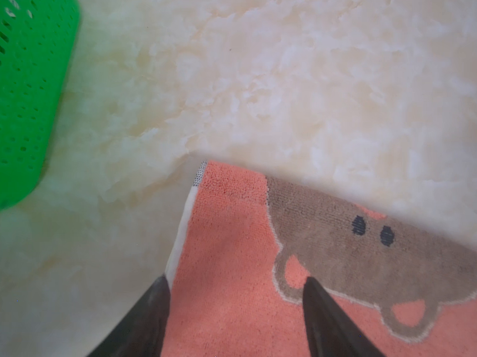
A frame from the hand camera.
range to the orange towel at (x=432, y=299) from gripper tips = 146 mm.
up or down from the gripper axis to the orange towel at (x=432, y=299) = Down.
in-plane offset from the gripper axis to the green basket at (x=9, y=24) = 132 mm to the left, 104 mm up.
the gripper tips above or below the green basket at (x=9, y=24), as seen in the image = Below.
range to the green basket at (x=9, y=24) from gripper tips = 190 mm.
